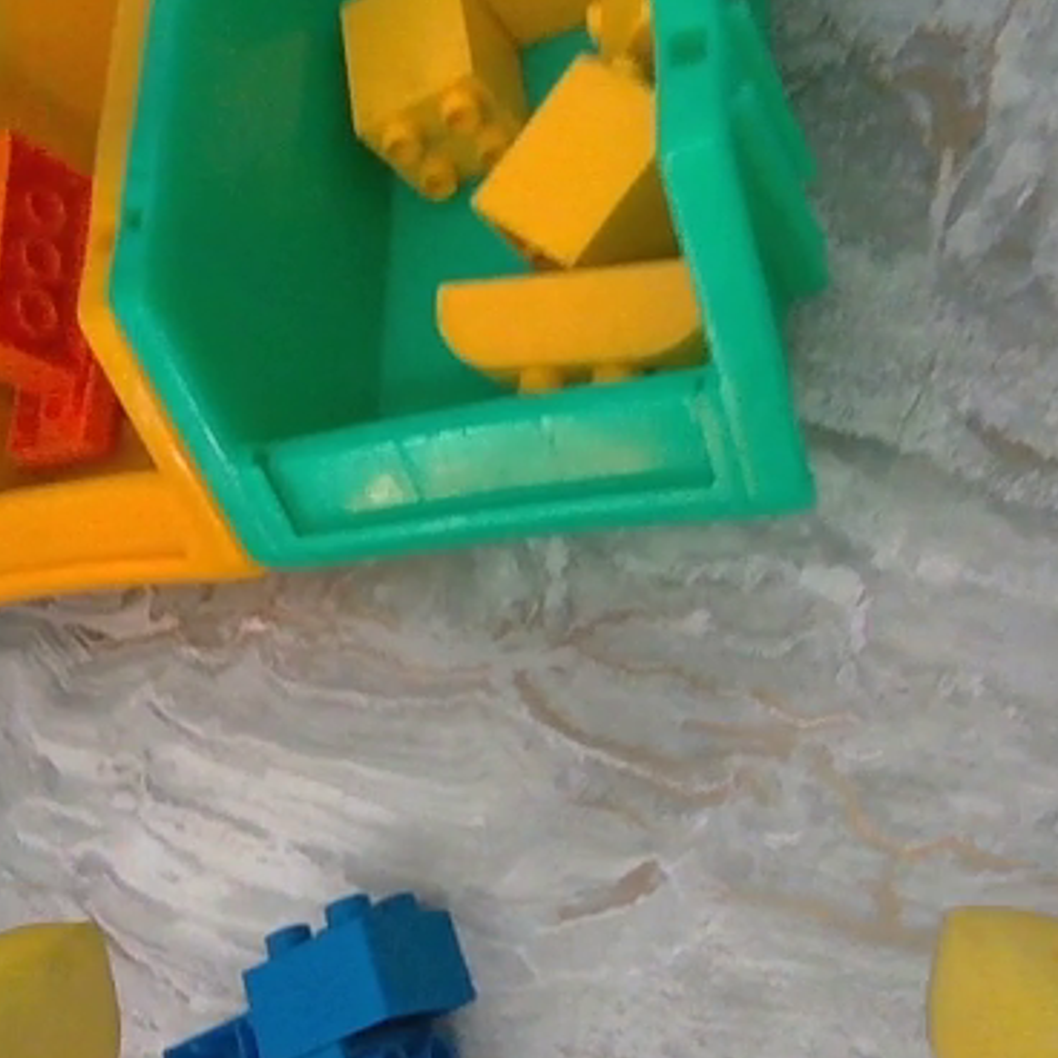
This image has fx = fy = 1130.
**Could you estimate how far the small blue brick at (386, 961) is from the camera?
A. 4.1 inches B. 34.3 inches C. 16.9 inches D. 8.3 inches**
D

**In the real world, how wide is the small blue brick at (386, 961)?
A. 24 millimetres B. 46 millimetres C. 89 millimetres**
A

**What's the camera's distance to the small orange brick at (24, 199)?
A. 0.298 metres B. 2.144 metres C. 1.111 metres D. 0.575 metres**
A

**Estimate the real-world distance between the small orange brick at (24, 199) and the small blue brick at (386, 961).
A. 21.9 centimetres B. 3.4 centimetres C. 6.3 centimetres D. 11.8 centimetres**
A

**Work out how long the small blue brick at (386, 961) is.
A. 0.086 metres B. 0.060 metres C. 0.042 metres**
C

